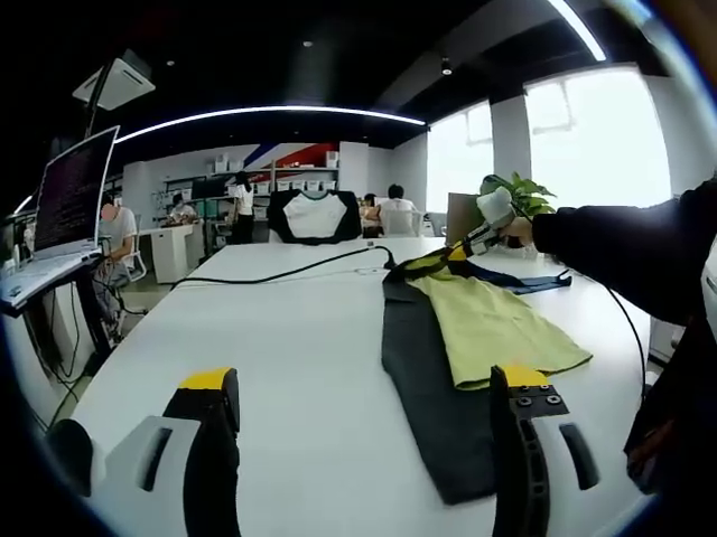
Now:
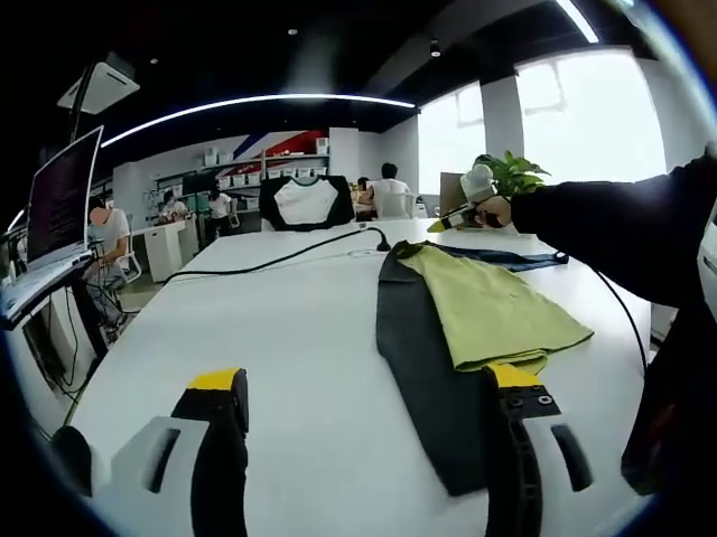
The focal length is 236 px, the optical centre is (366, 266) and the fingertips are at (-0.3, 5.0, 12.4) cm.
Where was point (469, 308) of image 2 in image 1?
[473, 329]
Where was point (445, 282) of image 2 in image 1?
[450, 303]
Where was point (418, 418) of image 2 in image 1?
[419, 432]
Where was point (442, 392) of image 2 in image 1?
[444, 407]
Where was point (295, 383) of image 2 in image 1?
[298, 394]
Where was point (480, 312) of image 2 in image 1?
[483, 333]
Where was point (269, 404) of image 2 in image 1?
[270, 413]
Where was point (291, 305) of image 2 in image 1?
[298, 320]
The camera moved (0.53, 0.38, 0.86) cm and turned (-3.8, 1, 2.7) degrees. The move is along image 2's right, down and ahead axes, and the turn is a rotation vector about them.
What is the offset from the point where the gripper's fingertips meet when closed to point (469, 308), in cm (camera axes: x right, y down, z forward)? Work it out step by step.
Match in image 1: (473, 329)
Lens distortion: small
With the camera's turn undone = (473, 329) rotated by (3.8, -1, -2.7) degrees = (469, 307)
Disparity in y = 307 − 308 = -1 px, too small to triangulate
Depth by eye ≈ 27.2 cm
Right of the camera ≈ 13.0 cm
Down from the camera ≈ 5.3 cm
From the fingertips = (right, down, depth) − fingertips = (13.0, 5.3, 27.2) − (-0.3, 5.0, 12.4) = (13.3, 0.3, 14.8) cm
Would closing now pinch that exact spot? no
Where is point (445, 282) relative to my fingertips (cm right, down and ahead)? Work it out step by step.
Match in image 1: (450, 303)
Lens distortion: small
With the camera's turn undone = (450, 303) rotated by (3.8, -1, -2.7) degrees = (446, 283)
Disparity in x = 446 − 445 = 1 px, too small to triangulate
Depth by eye ≈ 35.2 cm
Right of the camera ≈ 12.3 cm
Down from the camera ≈ 2.6 cm
From the fingertips = (right, down, depth) − fingertips = (12.3, 2.6, 35.2) − (-0.3, 5.0, 12.4) = (12.6, -2.4, 22.8) cm
Would closing now pinch that exact spot? no
